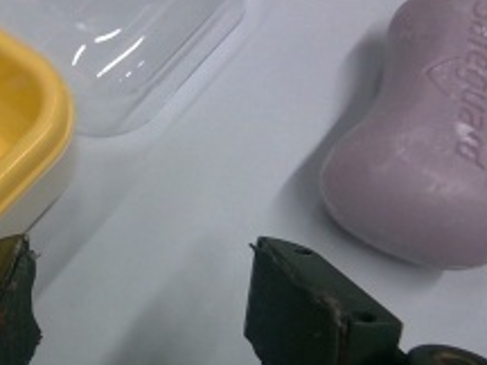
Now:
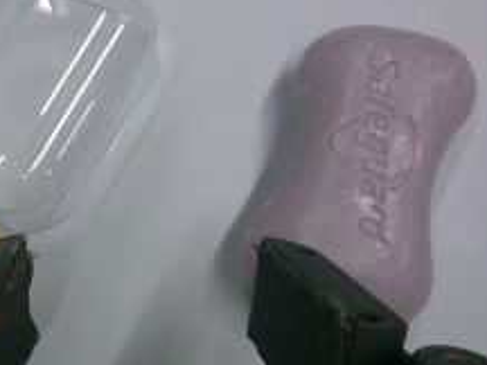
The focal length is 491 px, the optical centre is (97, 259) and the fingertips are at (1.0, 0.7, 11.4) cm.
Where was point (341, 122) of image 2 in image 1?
[441, 57]
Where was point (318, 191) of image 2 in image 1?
[415, 113]
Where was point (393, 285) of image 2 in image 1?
[486, 209]
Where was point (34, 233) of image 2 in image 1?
[100, 137]
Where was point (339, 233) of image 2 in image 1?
[435, 151]
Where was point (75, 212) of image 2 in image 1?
[144, 126]
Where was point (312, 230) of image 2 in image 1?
[407, 146]
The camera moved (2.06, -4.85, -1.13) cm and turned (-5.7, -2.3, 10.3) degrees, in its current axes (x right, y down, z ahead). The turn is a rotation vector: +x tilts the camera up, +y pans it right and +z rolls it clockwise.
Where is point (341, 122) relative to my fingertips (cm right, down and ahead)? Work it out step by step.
Same point in image 1: (441, 57)
Lens distortion: small
Without the rotation = (441, 57) rotated by (5.7, 2.3, -10.3) degrees = (441, -76)
Disparity in y = -76 − 122 = -198 px
Pixels from centre = -76 − 259 = -335 px
Depth = (focal length × move down − pixels from centre × move ahead) / disparity = (491 × (-4.85) − (-335) × (-1.13)) / (-198) = (-2381.35 − 378.55) / (-198) = -2759.9 / (-198) = 13.9 cm
Right of the camera = (x − centre x) × depth / focal length = (341 − 97) × 13.9 / 491 = 6.9 cm
Down from the camera = (y − centre y) × depth / focal length = (122 − 259) × 13.9 / 491 = -3.9 cm
Offset = (right, down, depth) − fingertips = (6.9, -3.9, 13.9) − (1.0, 0.7, 11.4) = (5.9, -4.6, 2.5) cm
Between the fingers? no
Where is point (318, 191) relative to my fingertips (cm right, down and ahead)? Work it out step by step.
Same point in image 1: (415, 113)
Lens distortion: small
Without the rotation = (415, 113) rotated by (5.7, 2.3, -10.3) degrees = (420, -8)
Disparity in y = -8 − 191 = -199 px
Pixels from centre = -8 − 259 = -267 px
Depth = (focal length × move down − pixels from centre × move ahead) / disparity = (491 × (-4.85) − (-267) × (-1.13)) / (-199) = (-2381.35 − 301.71) / (-199) = -2683.06 / (-199) = 13.5 cm
Right of the camera = (x − centre x) × depth / focal length = (318 − 97) × 13.5 / 491 = 6.1 cm
Down from the camera = (y − centre y) × depth / focal length = (191 − 259) × 13.5 / 491 = -1.9 cm
Offset = (right, down, depth) − fingertips = (6.1, -1.9, 13.5) − (1.0, 0.7, 11.4) = (5.1, -2.6, 2.1) cm
Between the fingers? no
